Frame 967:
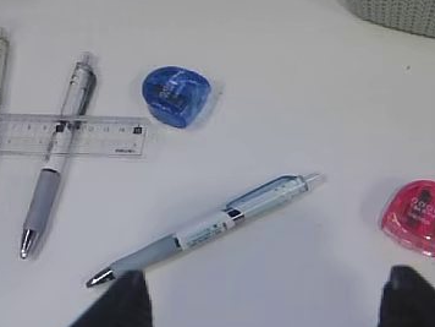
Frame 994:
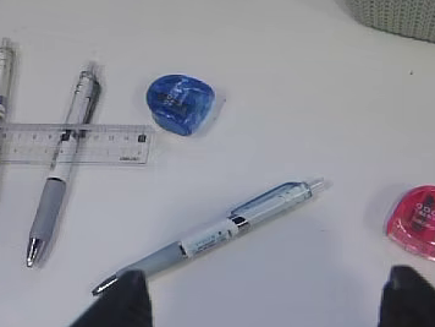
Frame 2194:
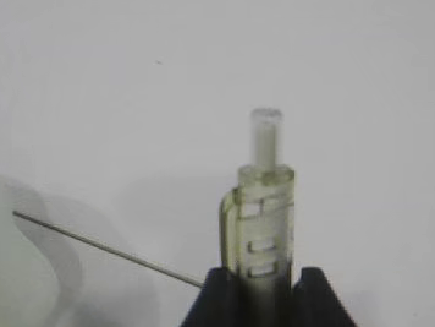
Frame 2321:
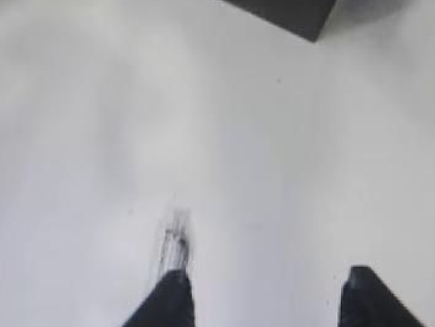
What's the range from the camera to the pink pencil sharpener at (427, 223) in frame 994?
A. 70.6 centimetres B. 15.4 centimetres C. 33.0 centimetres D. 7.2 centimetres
C
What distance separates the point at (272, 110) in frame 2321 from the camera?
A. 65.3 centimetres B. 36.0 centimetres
B
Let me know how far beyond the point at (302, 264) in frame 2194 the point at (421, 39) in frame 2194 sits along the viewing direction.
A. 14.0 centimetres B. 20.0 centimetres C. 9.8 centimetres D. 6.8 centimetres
A
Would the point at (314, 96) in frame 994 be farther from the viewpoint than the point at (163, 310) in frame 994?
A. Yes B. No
A
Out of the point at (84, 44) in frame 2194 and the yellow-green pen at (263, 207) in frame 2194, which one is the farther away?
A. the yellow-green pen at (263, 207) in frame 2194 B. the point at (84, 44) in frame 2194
B
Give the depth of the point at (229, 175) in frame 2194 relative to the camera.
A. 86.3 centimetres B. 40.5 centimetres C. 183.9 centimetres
B
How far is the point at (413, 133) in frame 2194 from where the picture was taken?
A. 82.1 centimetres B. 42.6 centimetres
B
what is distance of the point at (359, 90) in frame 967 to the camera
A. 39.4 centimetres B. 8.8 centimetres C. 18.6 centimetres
A
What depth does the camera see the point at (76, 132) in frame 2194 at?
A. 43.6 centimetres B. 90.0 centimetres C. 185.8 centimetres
A
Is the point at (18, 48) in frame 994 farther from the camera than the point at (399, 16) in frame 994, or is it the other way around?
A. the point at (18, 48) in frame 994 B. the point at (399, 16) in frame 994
A
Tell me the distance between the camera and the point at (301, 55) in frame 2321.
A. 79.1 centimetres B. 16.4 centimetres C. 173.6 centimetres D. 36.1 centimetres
D
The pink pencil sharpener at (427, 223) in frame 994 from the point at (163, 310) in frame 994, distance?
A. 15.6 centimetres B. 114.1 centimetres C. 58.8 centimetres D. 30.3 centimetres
A
